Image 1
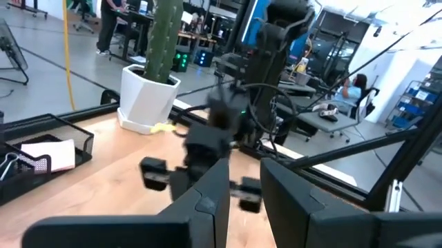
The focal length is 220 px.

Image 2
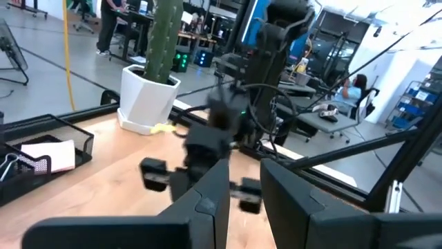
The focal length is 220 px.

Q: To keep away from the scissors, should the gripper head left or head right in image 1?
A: right
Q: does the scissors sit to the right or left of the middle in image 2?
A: left
